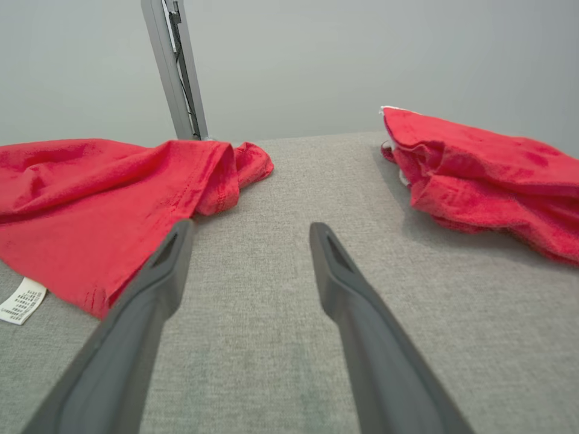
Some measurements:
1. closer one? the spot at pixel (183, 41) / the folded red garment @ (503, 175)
the folded red garment @ (503, 175)
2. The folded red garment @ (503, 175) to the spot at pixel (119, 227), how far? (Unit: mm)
234 millimetres
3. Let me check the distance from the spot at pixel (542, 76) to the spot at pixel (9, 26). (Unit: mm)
1041 millimetres
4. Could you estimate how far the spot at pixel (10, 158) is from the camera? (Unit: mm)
252 millimetres
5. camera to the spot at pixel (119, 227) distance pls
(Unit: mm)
178 millimetres
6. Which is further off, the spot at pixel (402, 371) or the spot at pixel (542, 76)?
the spot at pixel (542, 76)
